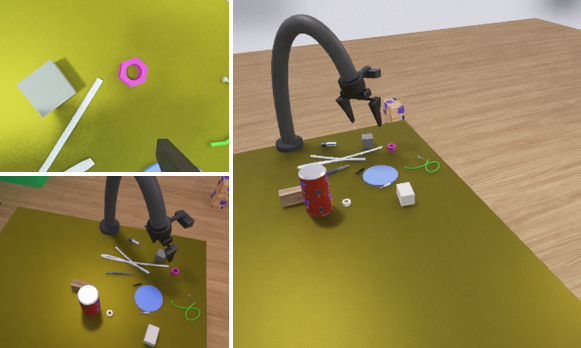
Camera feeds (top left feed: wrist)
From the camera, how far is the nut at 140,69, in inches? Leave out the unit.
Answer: 9.1
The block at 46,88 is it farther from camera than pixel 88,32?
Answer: No
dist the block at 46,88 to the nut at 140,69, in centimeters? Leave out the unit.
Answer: 9.6
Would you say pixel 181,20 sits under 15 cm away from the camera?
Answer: No
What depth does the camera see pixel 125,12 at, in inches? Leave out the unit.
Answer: 9.2
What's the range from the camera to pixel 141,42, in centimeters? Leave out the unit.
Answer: 23.8
